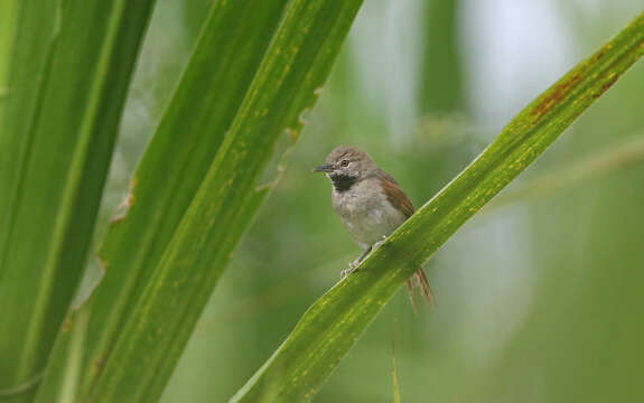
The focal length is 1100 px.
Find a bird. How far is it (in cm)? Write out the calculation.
Location: (369, 206)
Edges: (336, 147), (430, 306)
Size in pixels = sqrt((430 - 336)**2 + (306 - 147)**2) = 185 px
Actual size ~ 11.0 cm
Distance from the camera = focal length * actual size / size in pixels = 1100 * 11.0 / 185 = 65.4 cm
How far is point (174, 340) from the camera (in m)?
0.41
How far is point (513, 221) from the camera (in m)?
0.58
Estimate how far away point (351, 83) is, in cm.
62.3
